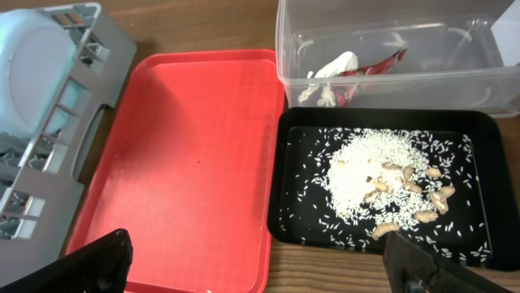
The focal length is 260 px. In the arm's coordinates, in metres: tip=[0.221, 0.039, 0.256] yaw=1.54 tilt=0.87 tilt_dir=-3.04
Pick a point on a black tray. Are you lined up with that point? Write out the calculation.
Black tray: pixel (293, 224)
Where the gripper would land if lowered vertically: (292, 261)
Gap right in the image ≈ 0.004 m
Gap up in the image ≈ 0.045 m
Image right, in the arm's axes = (cos(yaw), sin(yaw)) = (cos(1.54), sin(1.54)) = (0.031, 1.000)
Image up, in the arm's axes = (-sin(yaw), cos(yaw)) = (-1.000, 0.031)
Move = gap right × image right + gap up × image up = 0.004 × (0.031, 1.000) + 0.045 × (-1.000, 0.031) = (-0.045, 0.005) m
New position = tip + move = (0.221, 0.039) + (-0.045, 0.005) = (0.176, 0.044) m
Length of the move = √((-0.045)² + 0.005²) = 0.045 m
Lined up (within 0.02 m)? 0.045 ≥ 0.02, so no
